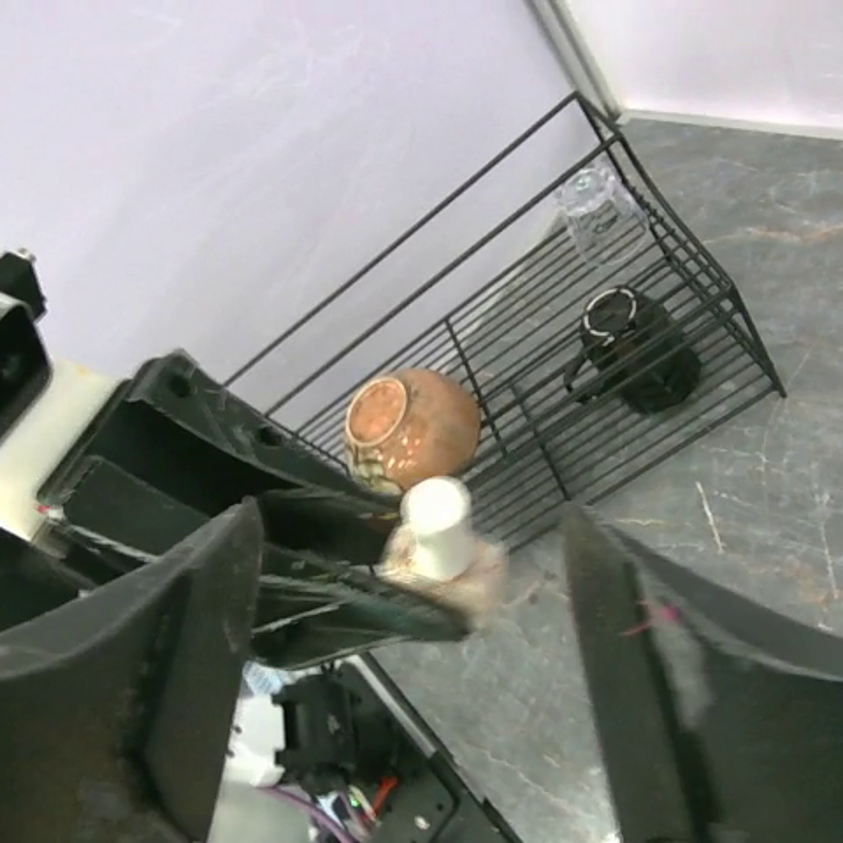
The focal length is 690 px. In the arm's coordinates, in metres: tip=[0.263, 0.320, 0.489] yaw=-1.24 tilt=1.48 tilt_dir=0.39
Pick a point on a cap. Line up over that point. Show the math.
Cap: at (438, 524)
Where the gripper would land: (810, 766)
Offset right in the image ≈ -0.011 m
Offset up in the image ≈ 0.012 m
Image right, in the arm's axes = (cos(yaw), sin(yaw)) = (cos(-1.24), sin(-1.24)) = (0.325, -0.946)
Image up, in the arm's axes = (-sin(yaw), cos(yaw)) = (0.946, 0.325)
Move = offset right × image right + offset up × image up = -0.011 × (0.325, -0.946) + 0.012 × (0.946, 0.325) = (0.008, 0.014) m
Target = tip + move = (0.263, 0.320) + (0.008, 0.014) = (0.271, 0.334) m
Length of the move = √(0.008² + 0.014²) = 0.016 m
Lined up already (within 0.02 m)? 0.016 < 0.02, so yes
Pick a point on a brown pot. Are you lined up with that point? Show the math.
Brown pot: at (411, 427)
Where the gripper would land: (810, 766)
Offset right in the image ≈ -0.194 m
Offset up in the image ≈ 0.248 m
Image right, in the arm's axes = (cos(yaw), sin(yaw)) = (cos(-1.24), sin(-1.24)) = (0.325, -0.946)
Image up, in the arm's axes = (-sin(yaw), cos(yaw)) = (0.946, 0.325)
Move = offset right × image right + offset up × image up = -0.194 × (0.325, -0.946) + 0.248 × (0.946, 0.325) = (0.172, 0.264) m
Target = tip + move = (0.263, 0.320) + (0.172, 0.264) = (0.435, 0.584) m
Length of the move = √(0.172² + 0.264²) = 0.315 m
Lined up (within 0.02 m)? 0.315 ≥ 0.02, so no
